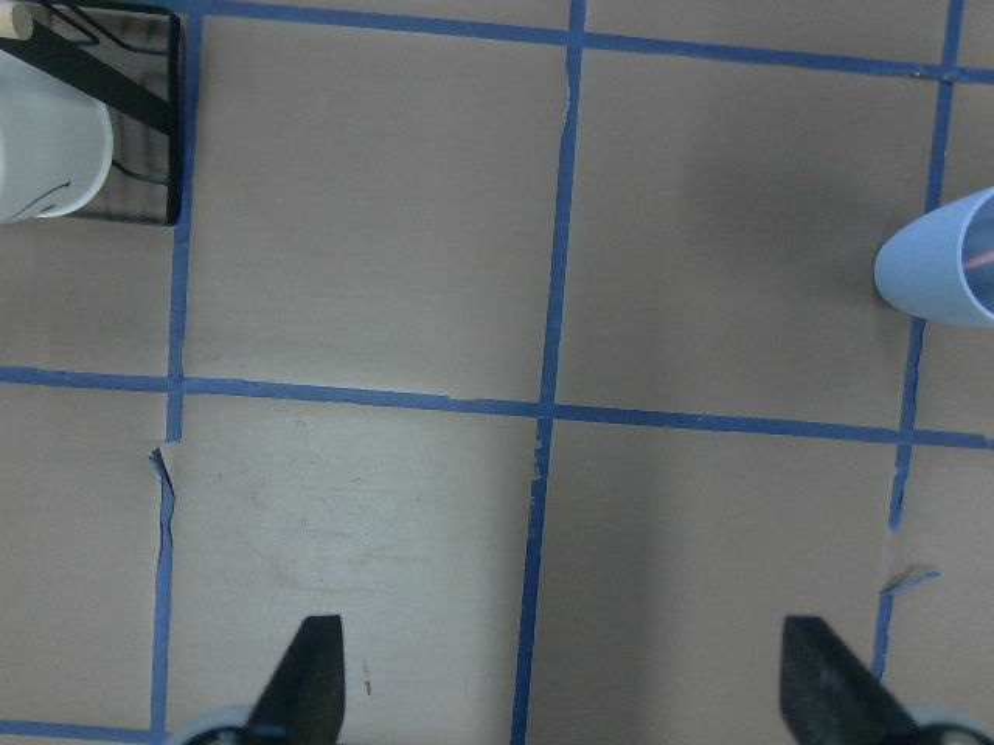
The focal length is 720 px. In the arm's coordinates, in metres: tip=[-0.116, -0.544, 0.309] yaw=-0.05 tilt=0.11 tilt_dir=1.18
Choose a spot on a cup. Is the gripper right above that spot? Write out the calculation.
Cup: at (940, 264)
Where the gripper would land: (507, 455)
Offset right in the picture ≈ 0.234 m
Offset up in the picture ≈ 0.110 m
Picture right, in the arm's axes = (cos(yaw), sin(yaw)) = (cos(-0.05), sin(-0.05)) = (0.999, -0.050)
Picture up, in the arm's axes = (-sin(yaw), cos(yaw)) = (0.050, 0.999)
Move = offset right × picture right + offset up × picture up = 0.234 × (0.999, -0.050) + 0.110 × (0.050, 0.999) = (0.239, 0.098) m
Target = tip + move = (-0.116, -0.544) + (0.239, 0.098) = (0.123, -0.446) m
Length of the move = √(0.239² + 0.098²) = 0.258 m
Lined up (within 0.02 m)? 0.258 ≥ 0.02, so no
